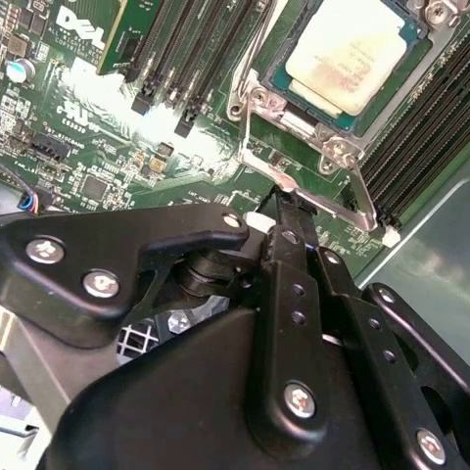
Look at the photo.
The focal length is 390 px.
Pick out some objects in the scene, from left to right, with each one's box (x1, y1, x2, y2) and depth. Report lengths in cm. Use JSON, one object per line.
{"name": "black RAM slot", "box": [125, 0, 175, 83], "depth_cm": 16.6}
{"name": "black RAM slot", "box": [132, 0, 202, 114], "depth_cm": 16.6}
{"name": "black RAM slot", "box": [154, 0, 206, 89], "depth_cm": 17.3}
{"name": "black RAM slot", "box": [167, 0, 229, 103], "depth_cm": 17.5}
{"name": "black RAM slot", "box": [175, 0, 257, 137], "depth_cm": 17.6}

